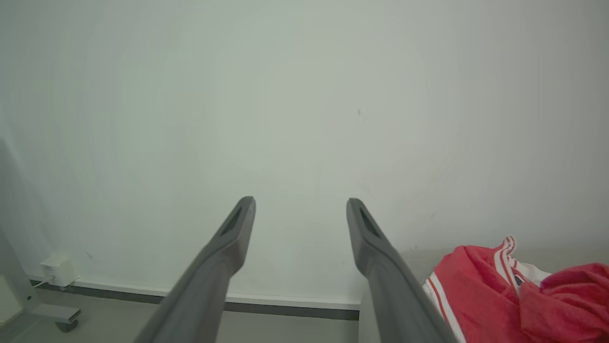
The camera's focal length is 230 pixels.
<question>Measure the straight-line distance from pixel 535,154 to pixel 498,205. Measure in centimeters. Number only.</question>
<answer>13.0</answer>
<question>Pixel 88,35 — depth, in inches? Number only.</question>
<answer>20.4</answer>
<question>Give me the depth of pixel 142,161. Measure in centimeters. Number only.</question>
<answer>61.5</answer>
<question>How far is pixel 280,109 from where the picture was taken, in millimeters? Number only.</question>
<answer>519</answer>
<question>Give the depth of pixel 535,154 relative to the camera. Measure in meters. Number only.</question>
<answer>0.468</answer>
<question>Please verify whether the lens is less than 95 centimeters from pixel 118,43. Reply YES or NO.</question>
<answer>YES.</answer>
